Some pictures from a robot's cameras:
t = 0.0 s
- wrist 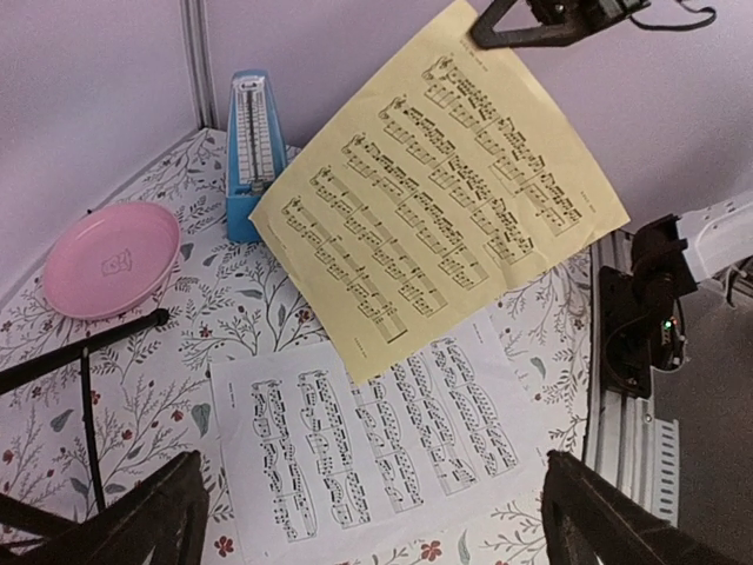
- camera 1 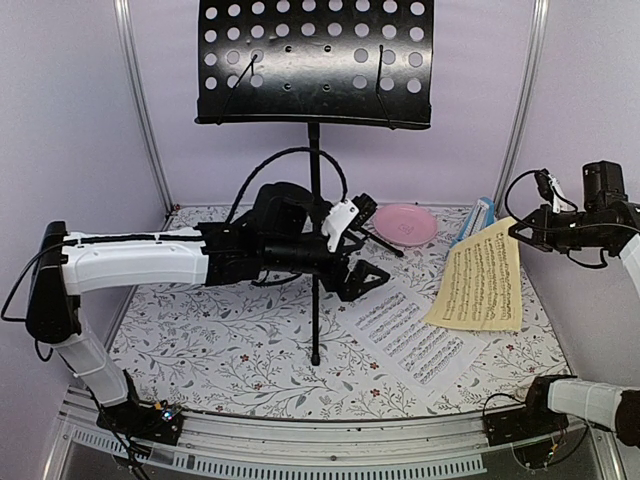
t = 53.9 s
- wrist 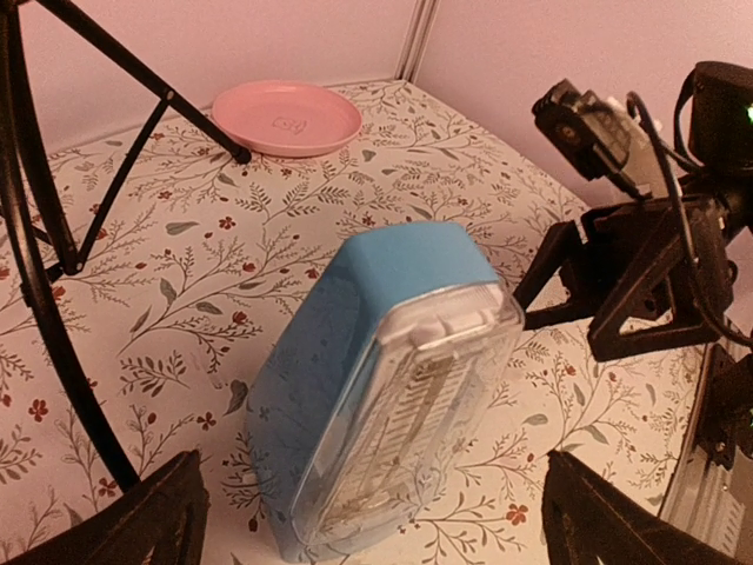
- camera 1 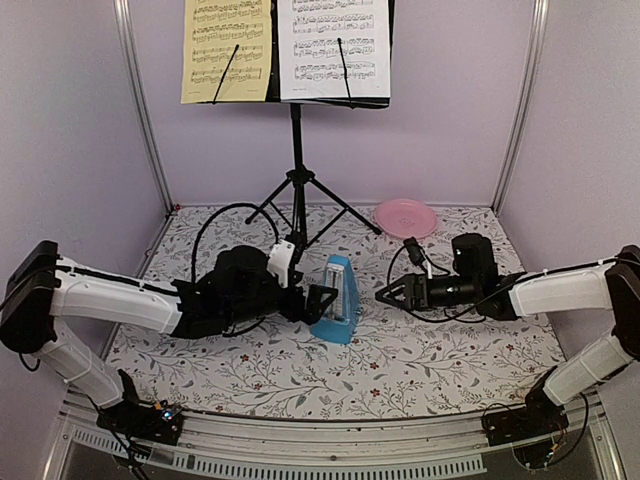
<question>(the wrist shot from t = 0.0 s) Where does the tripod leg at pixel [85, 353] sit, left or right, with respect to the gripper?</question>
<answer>Left</answer>
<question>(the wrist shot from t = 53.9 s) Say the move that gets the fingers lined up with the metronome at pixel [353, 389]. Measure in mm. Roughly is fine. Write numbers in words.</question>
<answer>Left: five millimetres, up: eighteen millimetres</answer>
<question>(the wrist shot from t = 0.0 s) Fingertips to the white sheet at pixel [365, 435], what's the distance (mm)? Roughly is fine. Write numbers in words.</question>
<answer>Two hundred sixty-two millimetres</answer>
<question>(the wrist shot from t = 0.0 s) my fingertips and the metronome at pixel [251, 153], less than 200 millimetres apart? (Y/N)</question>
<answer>N</answer>
